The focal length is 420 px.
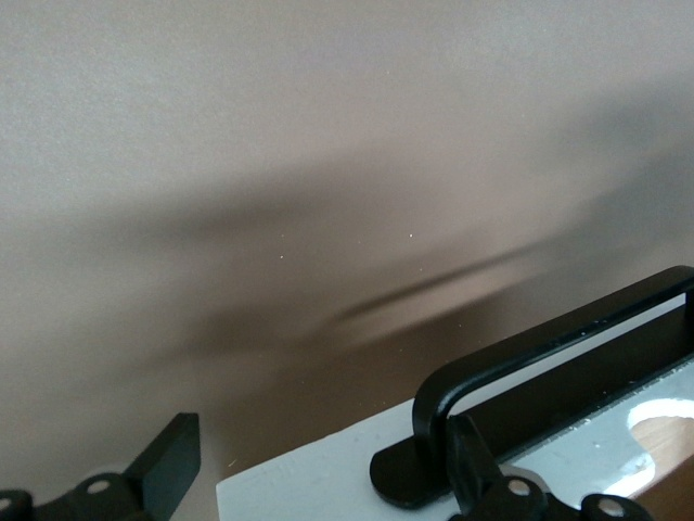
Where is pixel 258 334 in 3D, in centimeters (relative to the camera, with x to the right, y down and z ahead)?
(-6.1, 4.6, 27.9)

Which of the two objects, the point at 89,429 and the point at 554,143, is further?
the point at 554,143

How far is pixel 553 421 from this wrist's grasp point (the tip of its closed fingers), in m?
0.091

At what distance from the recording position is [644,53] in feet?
1.154

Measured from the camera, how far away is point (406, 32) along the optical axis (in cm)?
26.7

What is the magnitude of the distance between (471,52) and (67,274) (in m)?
0.288

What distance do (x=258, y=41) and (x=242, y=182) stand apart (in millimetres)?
79

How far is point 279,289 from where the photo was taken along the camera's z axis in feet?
0.906

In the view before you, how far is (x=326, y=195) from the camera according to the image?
0.273 metres

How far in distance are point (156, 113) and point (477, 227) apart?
23.4 cm

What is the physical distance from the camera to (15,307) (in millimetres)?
221

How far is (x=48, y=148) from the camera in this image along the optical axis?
209mm

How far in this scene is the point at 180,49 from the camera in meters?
0.221

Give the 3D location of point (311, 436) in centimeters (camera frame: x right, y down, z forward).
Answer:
(-2.9, 12.9, 31.5)

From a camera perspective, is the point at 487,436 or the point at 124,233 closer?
the point at 487,436

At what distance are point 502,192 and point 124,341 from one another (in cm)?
28.5

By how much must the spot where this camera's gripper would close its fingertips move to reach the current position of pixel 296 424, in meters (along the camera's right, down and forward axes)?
(-0.029, 0.055, 0.143)

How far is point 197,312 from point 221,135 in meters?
0.107

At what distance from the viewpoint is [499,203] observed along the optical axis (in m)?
0.330

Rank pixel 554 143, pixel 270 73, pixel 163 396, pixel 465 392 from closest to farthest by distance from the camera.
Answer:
pixel 465 392, pixel 270 73, pixel 163 396, pixel 554 143

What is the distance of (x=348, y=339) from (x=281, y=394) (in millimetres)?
61

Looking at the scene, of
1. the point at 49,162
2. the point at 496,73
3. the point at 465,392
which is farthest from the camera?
the point at 496,73

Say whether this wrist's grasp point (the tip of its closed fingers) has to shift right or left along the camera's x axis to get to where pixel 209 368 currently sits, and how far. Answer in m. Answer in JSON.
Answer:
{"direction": "left", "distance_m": 0.081}

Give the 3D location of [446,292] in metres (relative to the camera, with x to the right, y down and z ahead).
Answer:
(0.075, 0.021, 0.331)

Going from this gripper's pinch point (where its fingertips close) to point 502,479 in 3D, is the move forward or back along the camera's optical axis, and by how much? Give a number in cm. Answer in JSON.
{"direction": "back", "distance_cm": 5.7}

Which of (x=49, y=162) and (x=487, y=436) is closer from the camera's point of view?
(x=487, y=436)

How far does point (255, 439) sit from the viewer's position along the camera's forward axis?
296 mm
